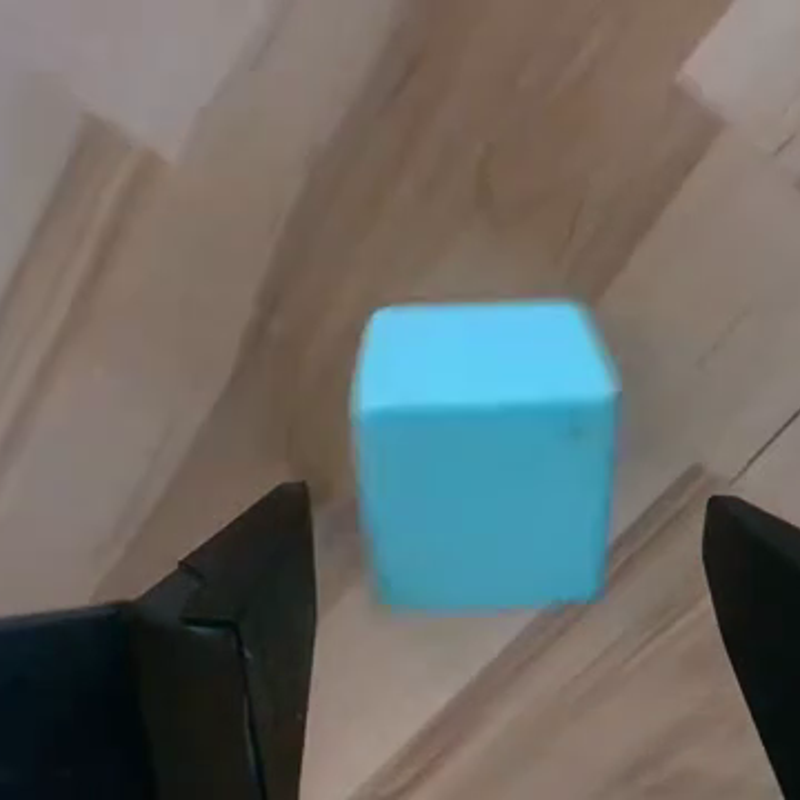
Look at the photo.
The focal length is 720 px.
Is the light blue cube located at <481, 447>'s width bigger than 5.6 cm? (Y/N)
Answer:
N.
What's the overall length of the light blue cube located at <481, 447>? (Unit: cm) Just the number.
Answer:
4.1
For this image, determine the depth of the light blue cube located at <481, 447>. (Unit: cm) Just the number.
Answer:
8.0
